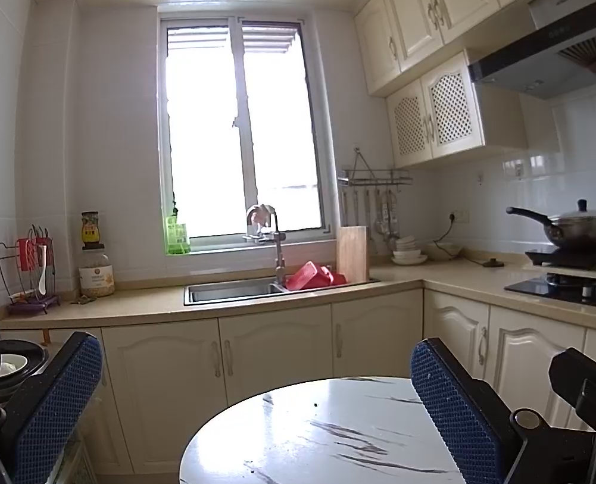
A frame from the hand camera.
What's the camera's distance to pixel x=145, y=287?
1.70 meters
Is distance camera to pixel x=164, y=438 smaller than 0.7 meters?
nope
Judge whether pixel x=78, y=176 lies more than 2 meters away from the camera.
nope
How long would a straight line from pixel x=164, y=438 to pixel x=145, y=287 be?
0.74 meters
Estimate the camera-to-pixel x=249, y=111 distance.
2.00 meters
